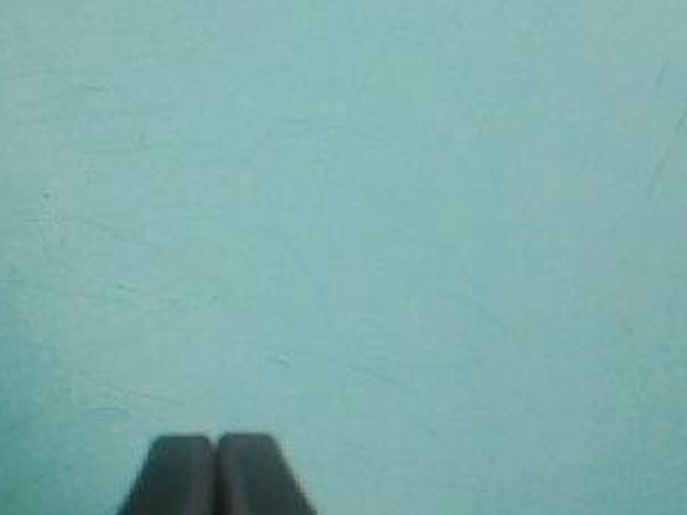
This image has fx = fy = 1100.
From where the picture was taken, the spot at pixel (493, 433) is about 38.6 centimeters away.
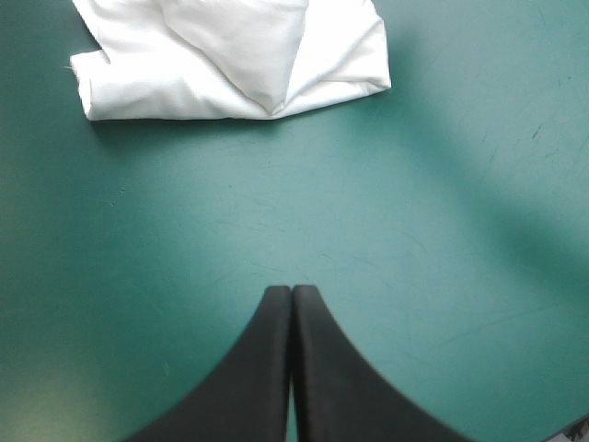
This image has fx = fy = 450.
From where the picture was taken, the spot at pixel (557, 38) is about 46.3 centimeters away.
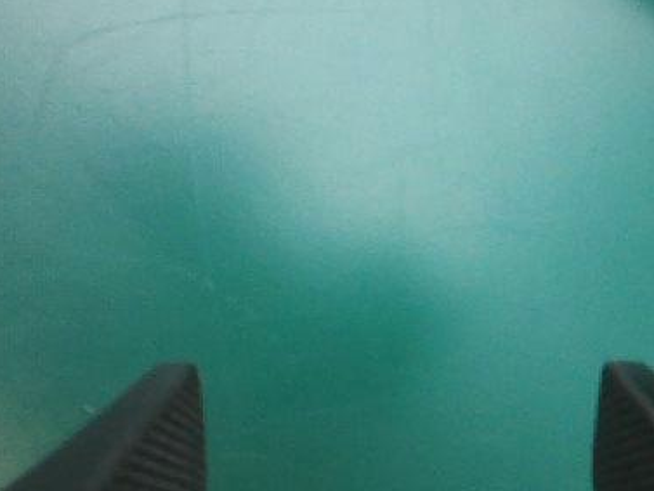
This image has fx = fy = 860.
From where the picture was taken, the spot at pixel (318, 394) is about 18.7 centimeters away.
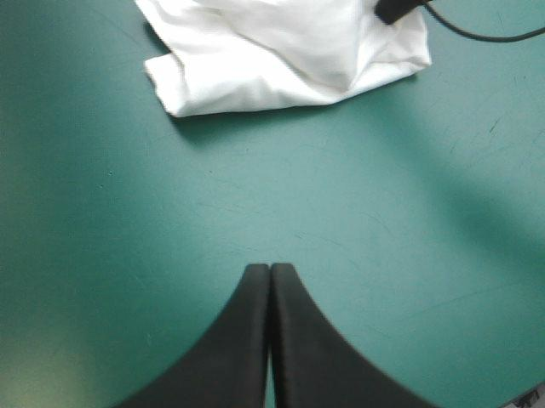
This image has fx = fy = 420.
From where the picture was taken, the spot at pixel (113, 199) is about 37.0 centimeters away.
